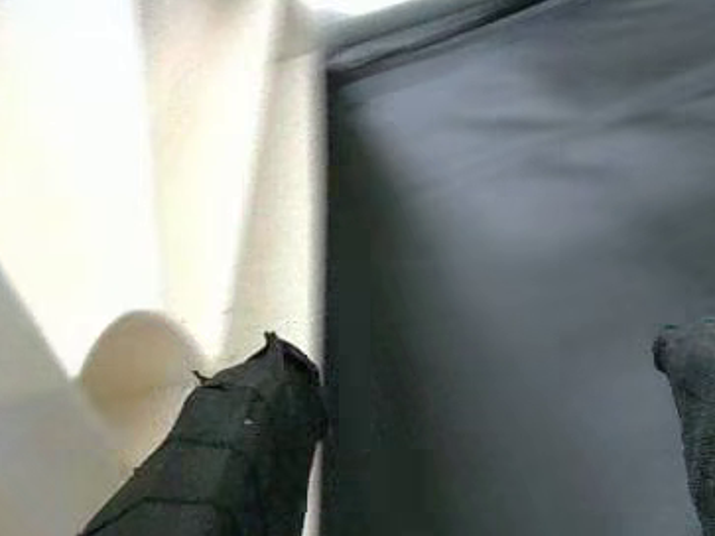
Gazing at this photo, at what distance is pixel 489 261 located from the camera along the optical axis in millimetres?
326

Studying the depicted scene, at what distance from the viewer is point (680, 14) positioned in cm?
46.3

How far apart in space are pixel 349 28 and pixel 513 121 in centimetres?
20.9

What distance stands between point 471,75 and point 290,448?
16.96 inches

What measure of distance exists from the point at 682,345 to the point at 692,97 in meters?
0.325

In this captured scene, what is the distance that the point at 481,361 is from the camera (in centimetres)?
28.0

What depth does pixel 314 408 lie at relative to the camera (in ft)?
0.338

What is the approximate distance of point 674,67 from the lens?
1.356 feet

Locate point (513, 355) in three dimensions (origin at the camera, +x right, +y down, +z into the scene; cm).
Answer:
(5.5, 3.1, 27.8)

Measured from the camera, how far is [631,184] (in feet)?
1.105

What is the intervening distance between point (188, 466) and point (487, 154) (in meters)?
0.347

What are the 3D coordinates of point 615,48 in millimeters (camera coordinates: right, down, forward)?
(151, -129, 456)

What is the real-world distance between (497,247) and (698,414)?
245mm

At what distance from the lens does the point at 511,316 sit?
0.294 metres

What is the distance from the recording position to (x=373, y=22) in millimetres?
586

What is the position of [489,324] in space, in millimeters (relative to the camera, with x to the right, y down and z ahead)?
(50, 21, 295)

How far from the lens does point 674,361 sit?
0.098m
